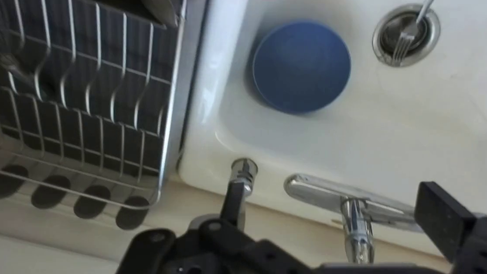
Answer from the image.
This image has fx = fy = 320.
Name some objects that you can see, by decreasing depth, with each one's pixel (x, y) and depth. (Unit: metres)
1. metal sink drain: [386, 33]; 0.574 m
2. blue bowl: [302, 66]; 0.560 m

